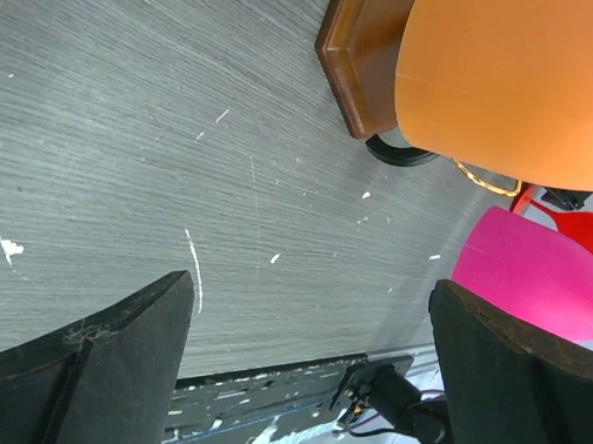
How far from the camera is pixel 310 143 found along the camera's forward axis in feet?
1.093

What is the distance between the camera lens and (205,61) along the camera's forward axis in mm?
246

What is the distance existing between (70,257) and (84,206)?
0.102 ft

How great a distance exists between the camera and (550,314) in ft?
0.943

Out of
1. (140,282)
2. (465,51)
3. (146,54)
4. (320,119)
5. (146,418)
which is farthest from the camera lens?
(320,119)

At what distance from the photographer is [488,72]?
0.138m

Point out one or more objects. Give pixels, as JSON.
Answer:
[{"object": "pink glass", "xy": [564, 284]}, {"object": "orange glass", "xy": [552, 61]}]

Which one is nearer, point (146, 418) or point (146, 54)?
point (146, 418)

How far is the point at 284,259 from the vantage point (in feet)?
1.250

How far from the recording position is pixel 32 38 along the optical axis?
7.50 inches

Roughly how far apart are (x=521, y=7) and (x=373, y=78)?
0.193 m

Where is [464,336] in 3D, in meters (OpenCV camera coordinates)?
(0.042, 0.029, 0.113)

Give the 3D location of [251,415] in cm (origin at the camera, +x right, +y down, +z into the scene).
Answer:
(-4.6, 19.8, 47.1)

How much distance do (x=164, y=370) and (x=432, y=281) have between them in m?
0.568

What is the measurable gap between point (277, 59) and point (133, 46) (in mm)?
88

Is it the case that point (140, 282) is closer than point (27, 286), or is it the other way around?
point (27, 286)

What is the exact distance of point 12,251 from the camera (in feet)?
0.746

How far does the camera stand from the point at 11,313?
24.2 cm
